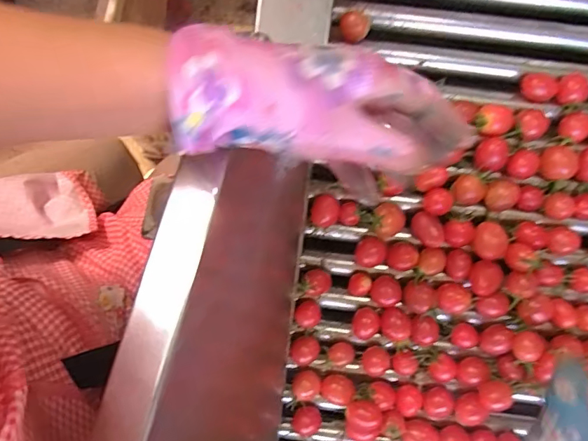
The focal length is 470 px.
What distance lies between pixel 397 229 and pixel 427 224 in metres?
0.026

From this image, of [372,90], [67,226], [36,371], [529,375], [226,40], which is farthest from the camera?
[67,226]

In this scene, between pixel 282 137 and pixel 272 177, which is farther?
pixel 272 177

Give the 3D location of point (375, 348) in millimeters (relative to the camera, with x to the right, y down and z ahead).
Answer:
(73, 115, 418)

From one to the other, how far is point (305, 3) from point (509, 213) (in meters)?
0.251

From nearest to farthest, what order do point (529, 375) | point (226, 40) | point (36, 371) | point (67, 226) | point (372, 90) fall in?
point (226, 40)
point (372, 90)
point (36, 371)
point (529, 375)
point (67, 226)

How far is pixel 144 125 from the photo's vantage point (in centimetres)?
24.7

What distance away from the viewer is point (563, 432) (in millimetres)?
272

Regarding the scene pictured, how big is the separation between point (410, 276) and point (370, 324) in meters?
0.058

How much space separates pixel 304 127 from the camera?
22.0 centimetres

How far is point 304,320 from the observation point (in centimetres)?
41.3

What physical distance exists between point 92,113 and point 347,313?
27.9cm

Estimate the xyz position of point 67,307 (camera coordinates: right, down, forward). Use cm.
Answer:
(-19.2, 7.4, 39.7)

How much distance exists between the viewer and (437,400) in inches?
16.26

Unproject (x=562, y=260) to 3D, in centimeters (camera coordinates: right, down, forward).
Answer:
(23.8, 3.5, 41.4)

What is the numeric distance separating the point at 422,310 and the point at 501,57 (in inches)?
9.10

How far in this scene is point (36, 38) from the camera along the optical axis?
0.734 feet

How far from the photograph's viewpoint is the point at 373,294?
409 mm

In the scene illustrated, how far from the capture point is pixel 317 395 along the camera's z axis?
43.4 centimetres

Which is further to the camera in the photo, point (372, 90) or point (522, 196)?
point (522, 196)

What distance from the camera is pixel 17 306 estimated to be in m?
0.362

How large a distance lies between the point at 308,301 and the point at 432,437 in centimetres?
16.3
